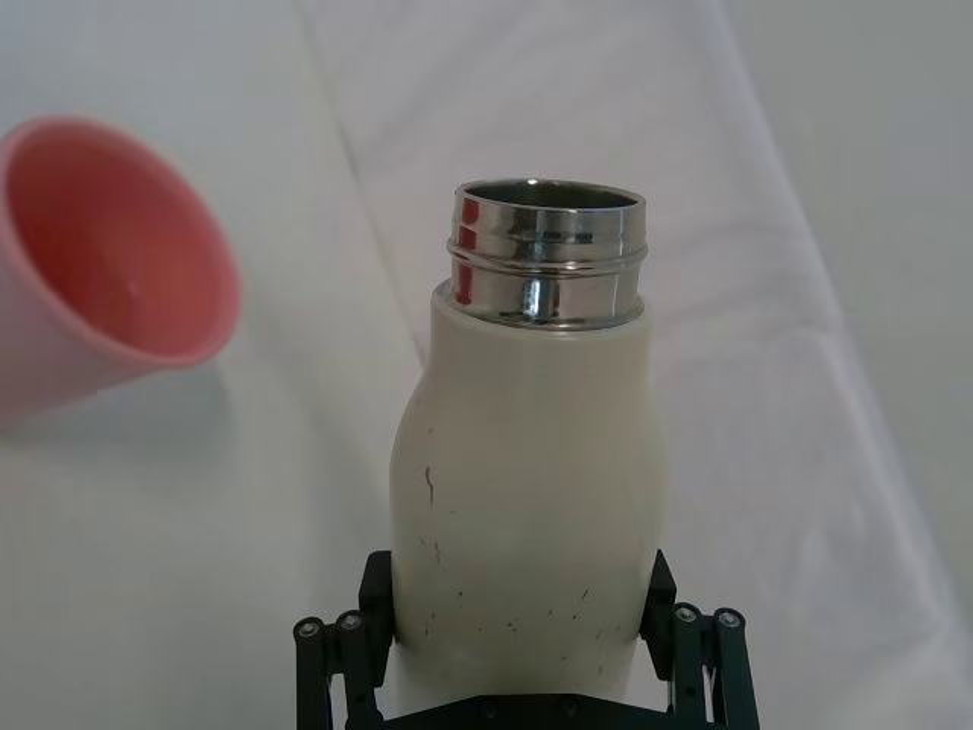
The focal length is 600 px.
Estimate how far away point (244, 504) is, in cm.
26.3
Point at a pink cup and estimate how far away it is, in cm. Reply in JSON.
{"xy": [119, 288], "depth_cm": 18.5}
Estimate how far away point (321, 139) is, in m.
0.464
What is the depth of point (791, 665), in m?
0.405
